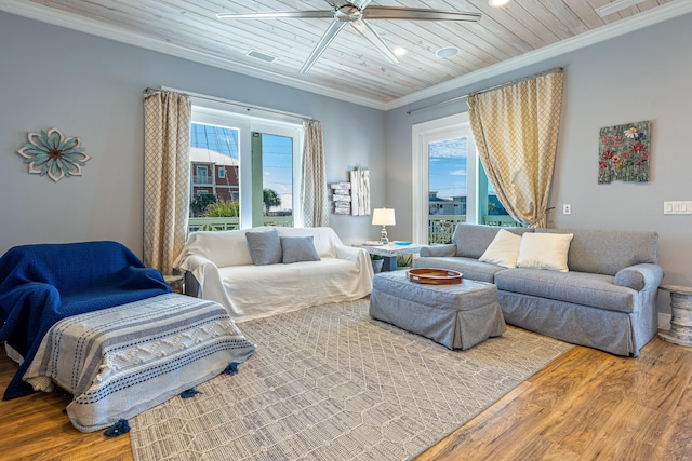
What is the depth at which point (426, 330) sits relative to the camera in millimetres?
2777

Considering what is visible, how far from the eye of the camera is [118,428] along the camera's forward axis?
1678 millimetres

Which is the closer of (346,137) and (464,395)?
(464,395)

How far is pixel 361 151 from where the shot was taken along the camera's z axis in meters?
5.37

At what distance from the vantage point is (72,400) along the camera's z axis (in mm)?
1879

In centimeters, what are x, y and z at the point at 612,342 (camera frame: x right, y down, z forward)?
(192, 81, 252)

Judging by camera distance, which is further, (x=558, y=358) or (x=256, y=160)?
(x=256, y=160)

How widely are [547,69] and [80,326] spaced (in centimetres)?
465

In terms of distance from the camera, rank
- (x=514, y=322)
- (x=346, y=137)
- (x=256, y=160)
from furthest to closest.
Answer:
(x=346, y=137) > (x=256, y=160) > (x=514, y=322)

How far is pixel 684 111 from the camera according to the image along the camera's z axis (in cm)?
297

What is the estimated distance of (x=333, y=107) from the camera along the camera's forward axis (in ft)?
16.5

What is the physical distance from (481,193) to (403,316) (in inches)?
93.0

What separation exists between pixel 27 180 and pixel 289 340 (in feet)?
8.56

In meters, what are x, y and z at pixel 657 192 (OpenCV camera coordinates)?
(2.76, -0.34, 3.10)

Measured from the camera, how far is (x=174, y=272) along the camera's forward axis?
12.1 feet

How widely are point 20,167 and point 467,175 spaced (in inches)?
184

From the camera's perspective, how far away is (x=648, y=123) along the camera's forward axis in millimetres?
3117

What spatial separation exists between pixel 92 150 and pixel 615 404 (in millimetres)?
4390

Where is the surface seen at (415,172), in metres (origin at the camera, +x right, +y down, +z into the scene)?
(1.05, -0.88, 5.27)

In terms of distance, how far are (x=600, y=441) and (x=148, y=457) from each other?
200 centimetres

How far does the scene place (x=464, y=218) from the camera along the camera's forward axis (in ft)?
15.5

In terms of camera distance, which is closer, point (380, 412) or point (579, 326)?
point (380, 412)

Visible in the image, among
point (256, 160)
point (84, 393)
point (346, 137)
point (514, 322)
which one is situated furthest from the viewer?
point (346, 137)
